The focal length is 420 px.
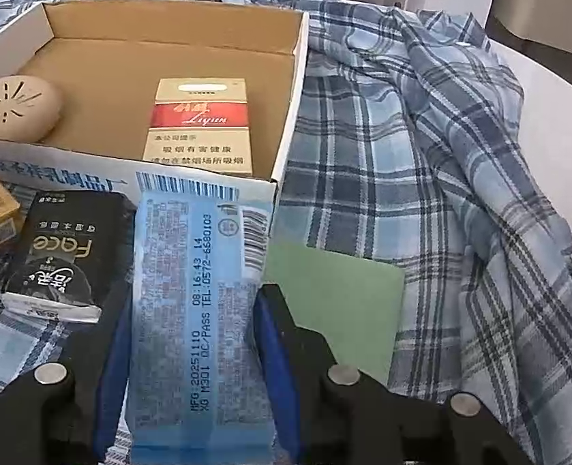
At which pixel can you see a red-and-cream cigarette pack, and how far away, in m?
(200, 129), 0.216 m

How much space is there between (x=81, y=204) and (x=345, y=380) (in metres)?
0.16

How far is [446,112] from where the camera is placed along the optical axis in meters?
0.23

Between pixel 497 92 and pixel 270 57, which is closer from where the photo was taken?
pixel 497 92

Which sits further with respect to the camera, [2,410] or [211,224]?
[211,224]

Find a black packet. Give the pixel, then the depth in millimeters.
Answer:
[62,264], 161 millimeters

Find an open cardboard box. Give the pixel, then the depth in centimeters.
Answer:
[96, 162], 17.8 centimeters

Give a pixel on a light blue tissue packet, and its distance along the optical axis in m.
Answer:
(198, 319), 0.106 m

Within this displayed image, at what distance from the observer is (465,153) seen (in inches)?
8.28

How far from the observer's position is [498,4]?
1.17m

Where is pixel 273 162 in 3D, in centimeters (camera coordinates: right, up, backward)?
(-0.7, 4.0, -24.0)

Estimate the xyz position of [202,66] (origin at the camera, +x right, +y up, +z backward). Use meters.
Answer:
(-0.060, 0.125, -0.293)

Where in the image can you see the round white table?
(560,114)

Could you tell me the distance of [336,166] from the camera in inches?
9.64

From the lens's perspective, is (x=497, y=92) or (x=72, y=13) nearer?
(x=497, y=92)

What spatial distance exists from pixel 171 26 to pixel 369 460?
0.33 metres

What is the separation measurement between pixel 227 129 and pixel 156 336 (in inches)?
5.59

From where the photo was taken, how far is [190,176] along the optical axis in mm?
179

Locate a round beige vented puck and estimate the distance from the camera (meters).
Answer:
(9, 109), 0.225 meters

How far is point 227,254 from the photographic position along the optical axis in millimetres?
114

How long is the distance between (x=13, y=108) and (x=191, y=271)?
0.21 meters

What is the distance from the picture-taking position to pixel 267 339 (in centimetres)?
10.0

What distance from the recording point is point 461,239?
0.706 feet
